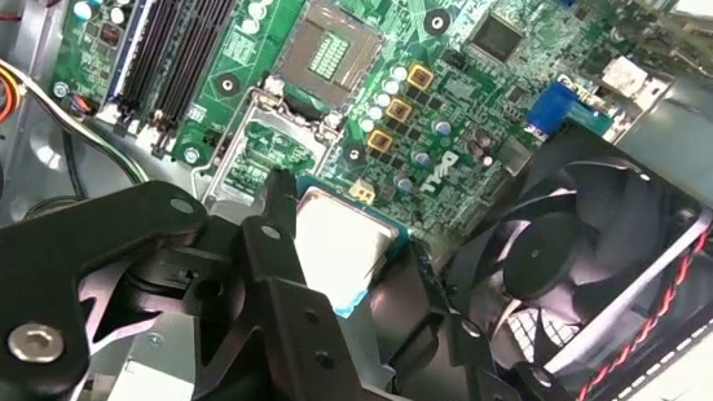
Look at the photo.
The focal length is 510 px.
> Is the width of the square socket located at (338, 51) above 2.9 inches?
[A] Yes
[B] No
B
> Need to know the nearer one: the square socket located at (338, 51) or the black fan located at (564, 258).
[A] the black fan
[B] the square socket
A
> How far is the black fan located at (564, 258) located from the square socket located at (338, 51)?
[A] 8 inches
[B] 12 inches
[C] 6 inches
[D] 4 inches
C
